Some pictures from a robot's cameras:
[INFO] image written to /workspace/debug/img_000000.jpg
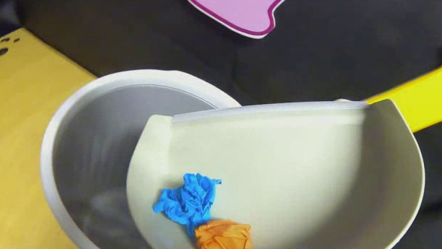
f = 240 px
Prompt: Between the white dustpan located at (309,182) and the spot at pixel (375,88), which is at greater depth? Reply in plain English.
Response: Between the white dustpan located at (309,182) and the spot at pixel (375,88), the one lying at greater depth is the spot at pixel (375,88).

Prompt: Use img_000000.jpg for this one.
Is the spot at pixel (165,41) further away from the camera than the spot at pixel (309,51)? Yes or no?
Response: yes

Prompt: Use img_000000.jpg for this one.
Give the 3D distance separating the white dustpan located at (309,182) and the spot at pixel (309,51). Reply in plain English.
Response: Measured point to point, the white dustpan located at (309,182) and the spot at pixel (309,51) are 21.6 centimetres apart.

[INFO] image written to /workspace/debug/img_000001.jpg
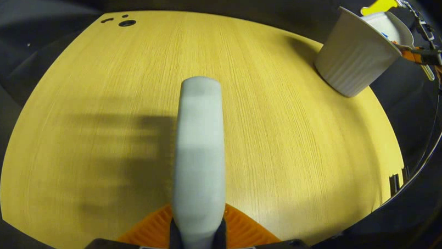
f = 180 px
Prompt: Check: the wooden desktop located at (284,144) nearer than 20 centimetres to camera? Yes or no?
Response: no

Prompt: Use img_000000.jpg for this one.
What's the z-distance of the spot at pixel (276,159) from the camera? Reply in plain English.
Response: The spot at pixel (276,159) lies at roughly 17.9 centimetres from the camera.

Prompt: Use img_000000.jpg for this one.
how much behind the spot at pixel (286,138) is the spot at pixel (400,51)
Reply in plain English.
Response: The depth of the spot at pixel (400,51) exceeds that of the spot at pixel (286,138) by 4.4 centimetres.

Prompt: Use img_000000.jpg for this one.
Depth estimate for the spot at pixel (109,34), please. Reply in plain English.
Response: The photo places the spot at pixel (109,34) at a depth of 34.6 centimetres.

